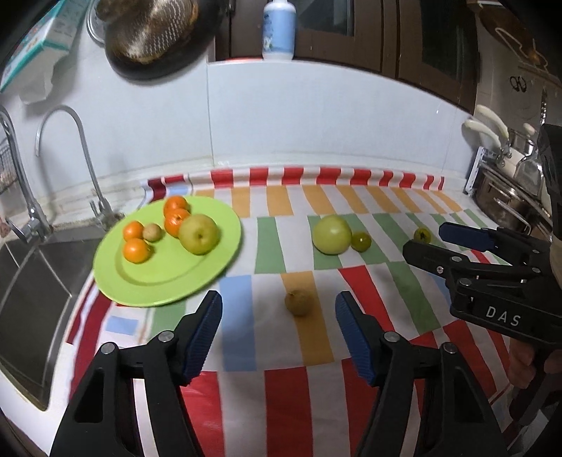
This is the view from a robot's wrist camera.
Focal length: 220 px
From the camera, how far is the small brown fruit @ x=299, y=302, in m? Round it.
0.19 m from the camera.
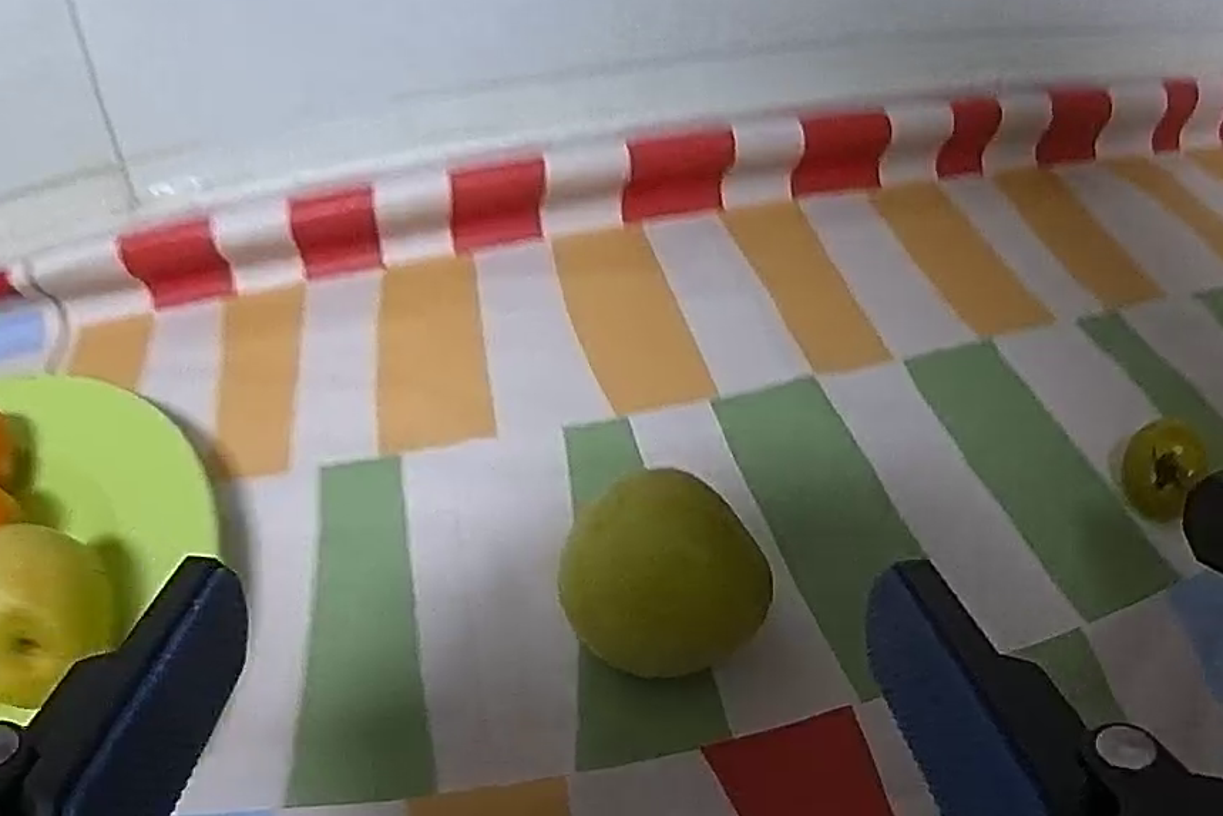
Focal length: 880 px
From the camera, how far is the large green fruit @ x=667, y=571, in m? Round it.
0.18 m from the camera.
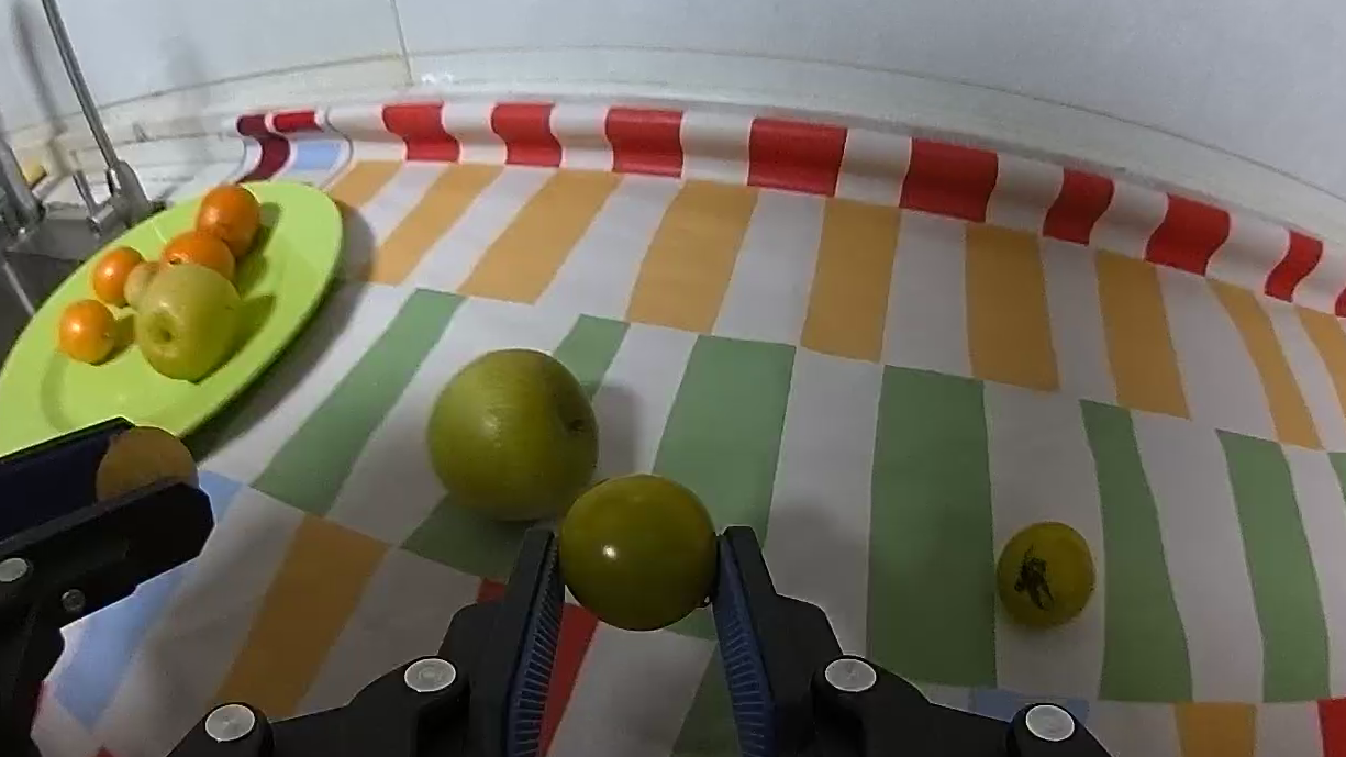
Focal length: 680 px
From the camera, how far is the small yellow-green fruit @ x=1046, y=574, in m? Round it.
0.15 m from the camera.
